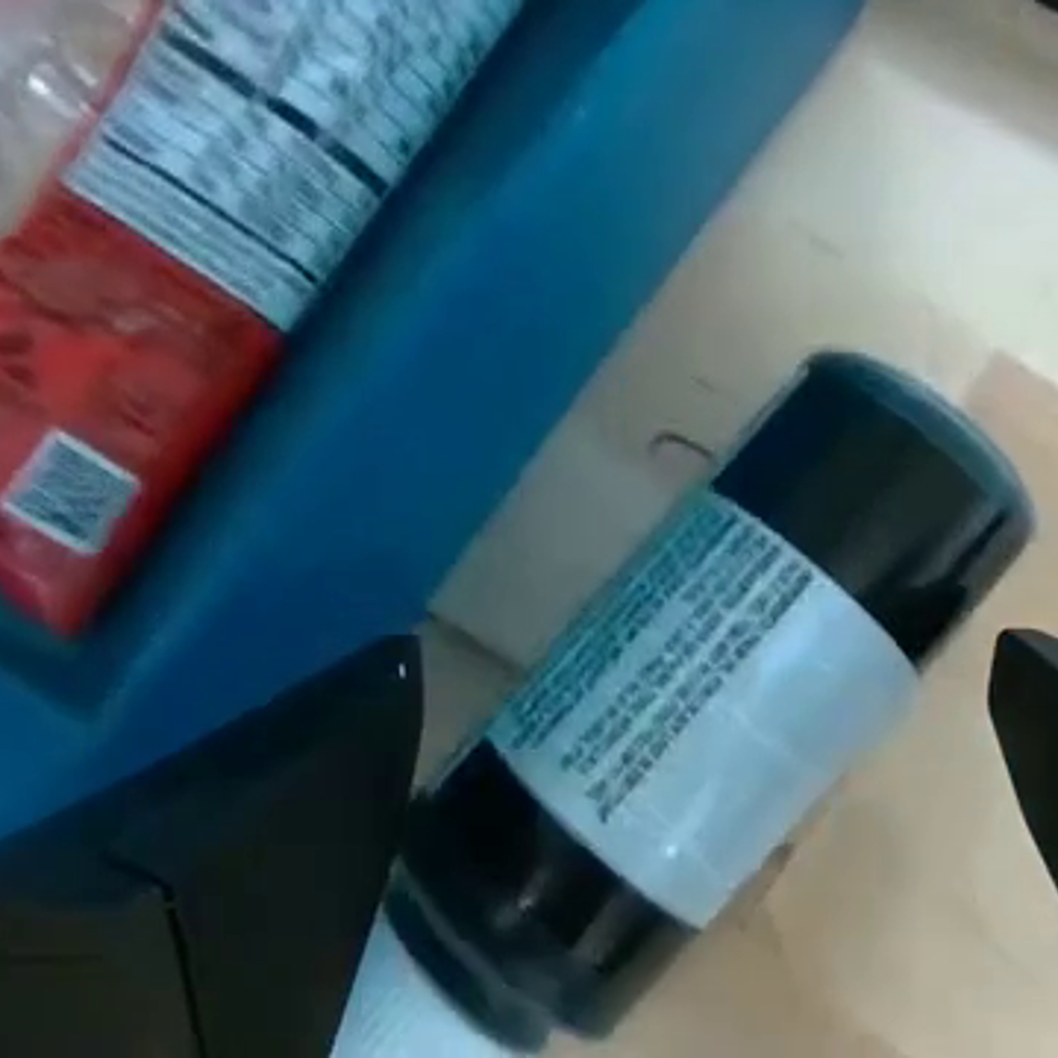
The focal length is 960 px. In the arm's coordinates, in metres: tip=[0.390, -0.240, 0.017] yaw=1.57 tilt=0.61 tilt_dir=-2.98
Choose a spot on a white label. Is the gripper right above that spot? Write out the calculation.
White label: pixel (718, 692)
Going straight down, the gripper lands at: (732, 683)
Offset right in the picture ≈ -0.001 m
Offset up in the picture ≈ -0.001 m
Picture right, in the arm's axes = (cos(yaw), sin(yaw)) = (cos(1.57), sin(1.57)) = (0.001, 1.000)
Picture up, in the arm's axes = (-sin(yaw), cos(yaw)) = (-1.000, 0.001)
Move = offset right × picture right + offset up × picture up = -0.001 × (0.001, 1.000) + (-0.001) × (-1.000, 0.001) = (0.001, -0.001) m
Target = tip + move = (0.390, -0.240) + (0.001, -0.001) = (0.391, -0.241) m
Distance to move = √(0.001² + (-0.001)²) = 0.001 m
Lined up (within 0.02 m)? 0.001 < 0.02, so yes
